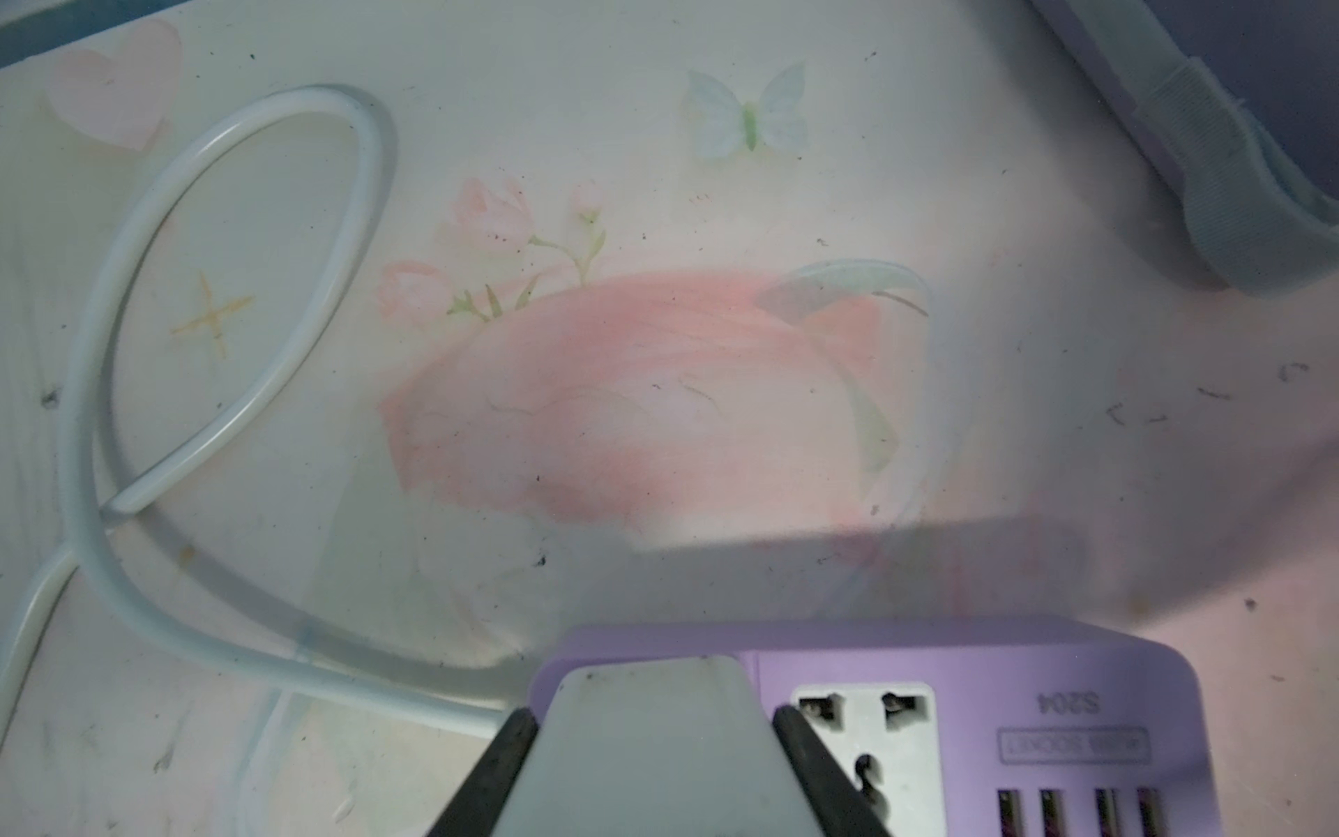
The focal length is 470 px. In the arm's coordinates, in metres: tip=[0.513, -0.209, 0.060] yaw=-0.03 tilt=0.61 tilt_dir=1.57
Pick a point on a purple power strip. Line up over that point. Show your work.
Purple power strip: pixel (1067, 704)
Going straight down, the gripper lands at: (655, 713)
Gap right in the image: about 0.095 m
Gap up in the image: about -0.004 m
Image right, in the arm's axes = (cos(yaw), sin(yaw)) = (cos(-0.03), sin(-0.03)) = (1.000, -0.030)
Image up, in the arm's axes = (-sin(yaw), cos(yaw)) = (0.030, 1.000)
Move = gap right * image right + gap up * image up = 0.095 * (1.000, -0.030) + (-0.004) * (0.030, 1.000) = (0.095, -0.007) m
Goal = tip + move = (0.513, -0.209) + (0.095, -0.007) = (0.608, -0.216) m
Length of the move = sqrt(0.095^2 + (-0.007)^2) = 0.095 m
Lined up to begin with (within 0.02 m)? 0.095 >= 0.02, so no
